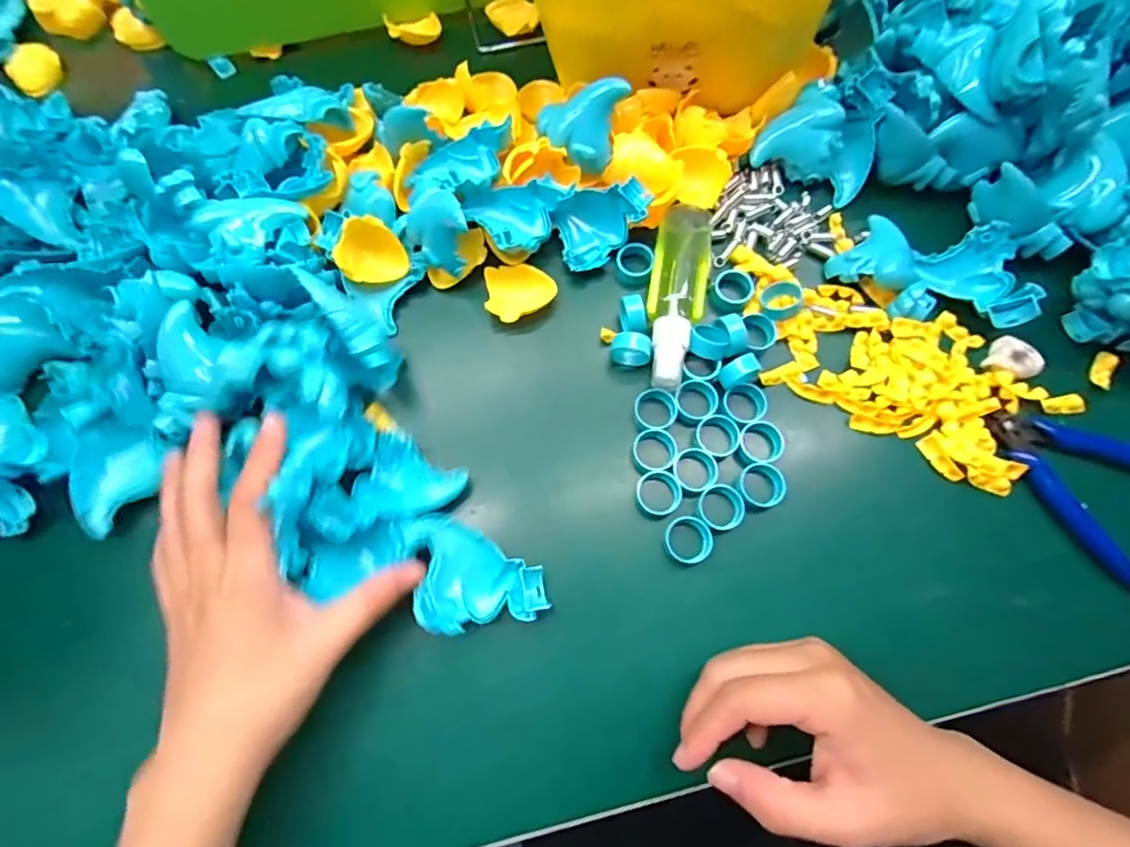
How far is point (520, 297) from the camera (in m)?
0.346
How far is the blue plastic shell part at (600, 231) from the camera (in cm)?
35.6
